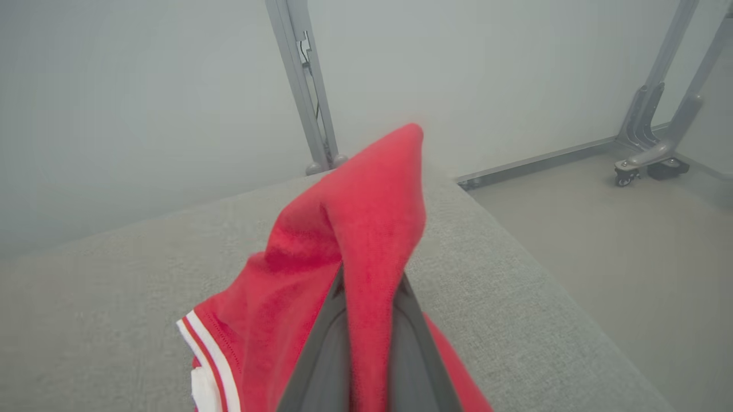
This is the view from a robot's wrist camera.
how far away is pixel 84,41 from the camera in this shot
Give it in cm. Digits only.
44.6
